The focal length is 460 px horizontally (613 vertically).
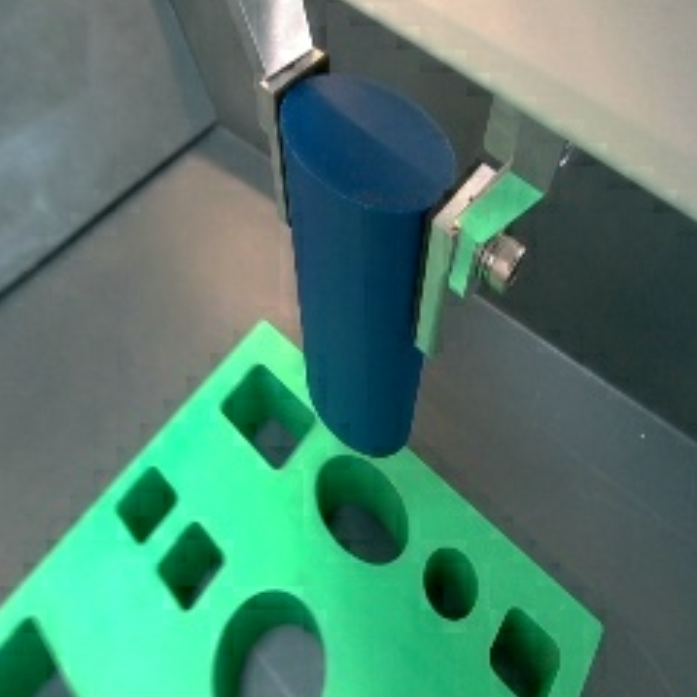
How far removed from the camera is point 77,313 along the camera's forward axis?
15.10 inches

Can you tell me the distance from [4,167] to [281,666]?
40.5cm

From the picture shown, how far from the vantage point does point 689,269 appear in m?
0.263

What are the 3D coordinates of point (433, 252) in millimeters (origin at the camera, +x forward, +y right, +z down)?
(118, 22, -19)

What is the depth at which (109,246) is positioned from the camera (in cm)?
42.2

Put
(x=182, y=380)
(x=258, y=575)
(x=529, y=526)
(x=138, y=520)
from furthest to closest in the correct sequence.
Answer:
(x=182, y=380) > (x=529, y=526) > (x=138, y=520) > (x=258, y=575)

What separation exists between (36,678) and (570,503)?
0.321m

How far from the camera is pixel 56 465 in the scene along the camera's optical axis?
315 mm

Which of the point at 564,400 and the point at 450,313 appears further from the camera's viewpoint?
the point at 450,313

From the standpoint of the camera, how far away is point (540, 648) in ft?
0.716

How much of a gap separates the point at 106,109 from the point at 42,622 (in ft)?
1.239

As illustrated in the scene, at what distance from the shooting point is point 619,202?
10.68 inches

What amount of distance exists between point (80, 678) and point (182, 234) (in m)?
0.296

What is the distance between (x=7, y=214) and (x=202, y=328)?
20.5 cm

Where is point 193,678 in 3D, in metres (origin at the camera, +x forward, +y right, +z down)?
(0.204, -0.071, 0.113)

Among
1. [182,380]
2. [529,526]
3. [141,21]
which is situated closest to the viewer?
[529,526]

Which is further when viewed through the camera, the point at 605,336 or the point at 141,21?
the point at 141,21

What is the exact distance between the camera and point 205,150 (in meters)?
0.489

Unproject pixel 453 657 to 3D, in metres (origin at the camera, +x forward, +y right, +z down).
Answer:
(0.206, 0.048, 0.106)

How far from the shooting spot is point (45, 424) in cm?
33.2

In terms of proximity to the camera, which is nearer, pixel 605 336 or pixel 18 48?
pixel 605 336

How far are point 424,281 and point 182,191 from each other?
0.393m

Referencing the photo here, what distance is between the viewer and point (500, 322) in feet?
1.185
